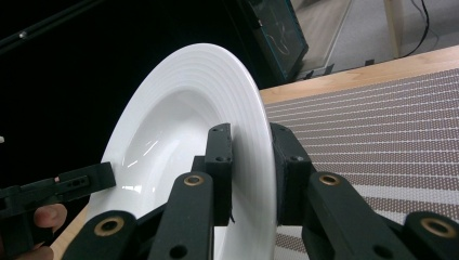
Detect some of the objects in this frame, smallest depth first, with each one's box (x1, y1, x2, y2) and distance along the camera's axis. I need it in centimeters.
striped woven placemat: [265, 69, 459, 260], 21.8 cm
black computer case: [0, 0, 307, 188], 99.4 cm

